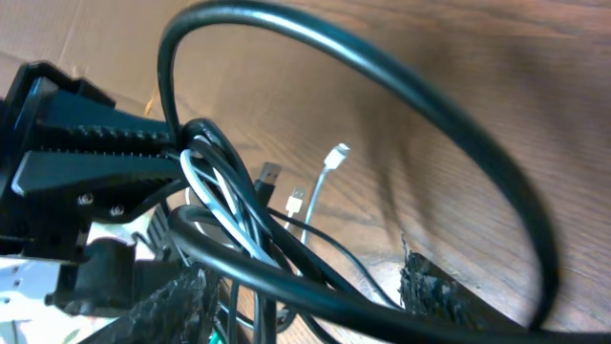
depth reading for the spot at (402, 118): 28.6 centimeters
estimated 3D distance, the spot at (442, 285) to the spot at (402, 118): 23.2 centimeters
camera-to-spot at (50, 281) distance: 34.6 centimeters
